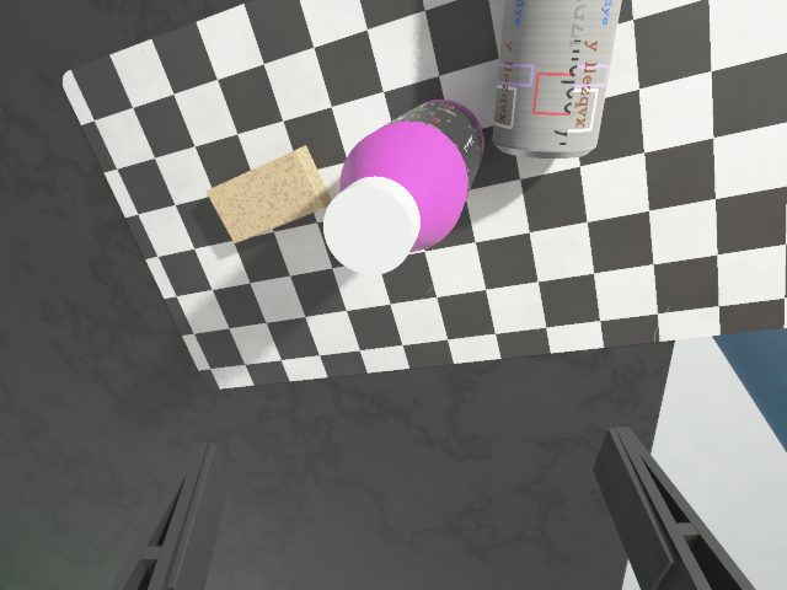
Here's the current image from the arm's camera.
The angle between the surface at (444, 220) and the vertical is 22 degrees.
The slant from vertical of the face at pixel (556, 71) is 89 degrees.
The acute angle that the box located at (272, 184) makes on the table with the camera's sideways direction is 24 degrees.
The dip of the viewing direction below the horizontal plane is 61 degrees.
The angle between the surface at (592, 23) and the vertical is 60 degrees.
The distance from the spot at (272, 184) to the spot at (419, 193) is 17 cm.
